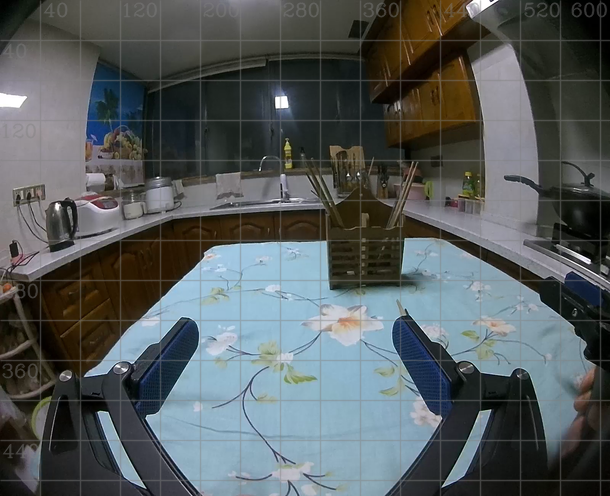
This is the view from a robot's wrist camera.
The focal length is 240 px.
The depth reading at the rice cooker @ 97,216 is 88 cm.
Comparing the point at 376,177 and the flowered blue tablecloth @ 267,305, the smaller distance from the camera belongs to the flowered blue tablecloth @ 267,305.
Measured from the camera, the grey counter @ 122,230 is 102 cm away.
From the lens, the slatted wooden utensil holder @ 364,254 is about 41 cm away.
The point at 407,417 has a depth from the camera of 16 cm.
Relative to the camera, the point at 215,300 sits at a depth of 41 cm.
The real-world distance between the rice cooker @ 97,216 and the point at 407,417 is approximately 135 cm.
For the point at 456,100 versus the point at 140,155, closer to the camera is the point at 456,100.
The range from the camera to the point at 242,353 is 27 cm.
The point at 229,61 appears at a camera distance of 171 cm.
